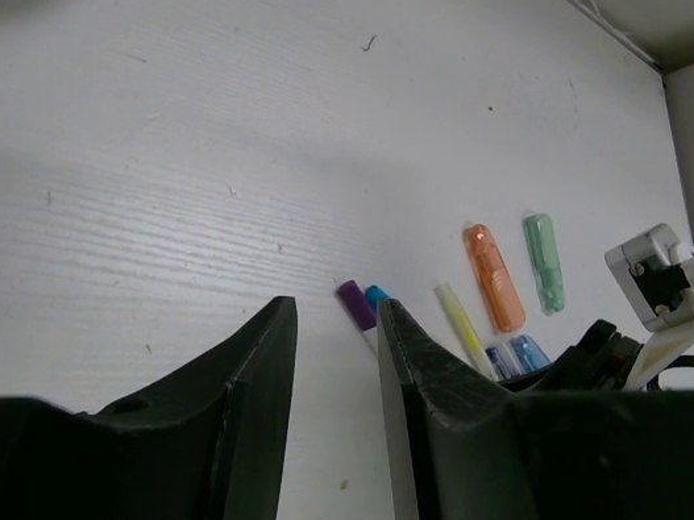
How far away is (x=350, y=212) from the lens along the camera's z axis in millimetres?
328

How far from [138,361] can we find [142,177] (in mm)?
88

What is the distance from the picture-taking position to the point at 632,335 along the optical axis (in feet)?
1.699

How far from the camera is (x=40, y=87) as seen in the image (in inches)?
9.14

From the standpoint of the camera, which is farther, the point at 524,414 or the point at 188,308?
the point at 188,308

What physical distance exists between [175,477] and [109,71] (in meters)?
0.251

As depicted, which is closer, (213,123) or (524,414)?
(524,414)

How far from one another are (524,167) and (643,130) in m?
0.301

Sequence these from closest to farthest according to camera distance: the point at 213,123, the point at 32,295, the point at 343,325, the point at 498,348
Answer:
1. the point at 32,295
2. the point at 213,123
3. the point at 343,325
4. the point at 498,348

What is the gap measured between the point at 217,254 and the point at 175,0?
0.144 metres

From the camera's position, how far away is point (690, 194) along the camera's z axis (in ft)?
2.407

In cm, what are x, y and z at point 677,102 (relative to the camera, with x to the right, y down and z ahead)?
(49.9, -23.9, 75.8)

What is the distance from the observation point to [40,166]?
0.226 m

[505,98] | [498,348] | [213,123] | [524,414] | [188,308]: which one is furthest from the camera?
[505,98]

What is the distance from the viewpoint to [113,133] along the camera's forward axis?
0.814ft

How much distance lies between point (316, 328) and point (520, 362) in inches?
7.26

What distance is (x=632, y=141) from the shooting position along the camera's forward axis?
62.0 cm

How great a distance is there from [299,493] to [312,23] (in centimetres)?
28.9

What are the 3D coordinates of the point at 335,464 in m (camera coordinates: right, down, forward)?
(-0.006, 0.112, 0.284)

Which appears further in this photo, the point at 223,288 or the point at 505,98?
the point at 505,98

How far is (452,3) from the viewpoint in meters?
0.445

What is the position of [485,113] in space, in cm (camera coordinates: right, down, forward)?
(11.9, -12.6, 43.9)

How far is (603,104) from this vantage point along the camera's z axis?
0.592m
